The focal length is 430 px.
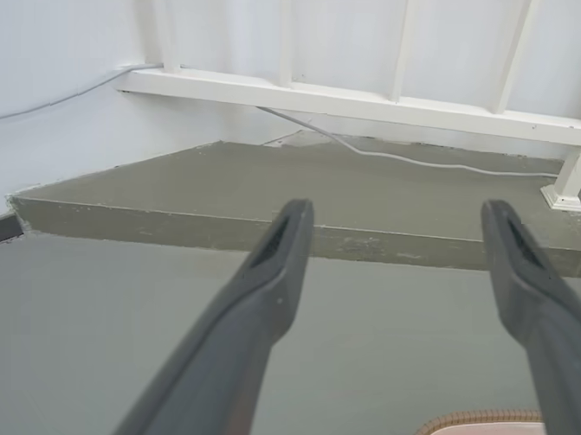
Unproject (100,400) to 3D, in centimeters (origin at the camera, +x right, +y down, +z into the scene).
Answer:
(-22.5, 22.2, 57.6)

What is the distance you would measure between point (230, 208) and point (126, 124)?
0.769ft

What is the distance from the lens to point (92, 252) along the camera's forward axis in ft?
2.504

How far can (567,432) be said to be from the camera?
5.6 centimetres

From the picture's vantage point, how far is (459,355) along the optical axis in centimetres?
60.4

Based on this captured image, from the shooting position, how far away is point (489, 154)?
90.8 centimetres

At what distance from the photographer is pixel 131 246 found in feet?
2.547

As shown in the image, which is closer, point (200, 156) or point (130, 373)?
point (130, 373)

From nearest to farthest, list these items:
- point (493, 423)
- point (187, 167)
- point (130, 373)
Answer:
1. point (493, 423)
2. point (130, 373)
3. point (187, 167)

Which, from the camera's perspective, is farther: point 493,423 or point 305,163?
point 305,163

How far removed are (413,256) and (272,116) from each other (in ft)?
1.360

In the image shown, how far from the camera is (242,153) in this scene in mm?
878

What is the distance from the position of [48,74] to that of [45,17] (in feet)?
0.267

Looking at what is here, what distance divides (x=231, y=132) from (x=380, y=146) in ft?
1.042

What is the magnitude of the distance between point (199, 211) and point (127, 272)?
14.2cm

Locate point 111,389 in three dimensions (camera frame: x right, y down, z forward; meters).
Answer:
(-0.217, 0.213, 0.587)

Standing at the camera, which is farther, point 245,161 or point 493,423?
point 245,161

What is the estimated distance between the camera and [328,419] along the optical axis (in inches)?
21.48

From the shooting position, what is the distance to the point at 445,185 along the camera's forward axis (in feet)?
2.655

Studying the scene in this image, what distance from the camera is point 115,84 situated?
0.728 meters

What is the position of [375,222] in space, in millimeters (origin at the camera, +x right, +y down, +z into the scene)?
(144, 9, 718)

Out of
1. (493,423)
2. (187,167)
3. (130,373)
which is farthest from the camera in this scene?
(187,167)

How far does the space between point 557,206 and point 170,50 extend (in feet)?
2.471
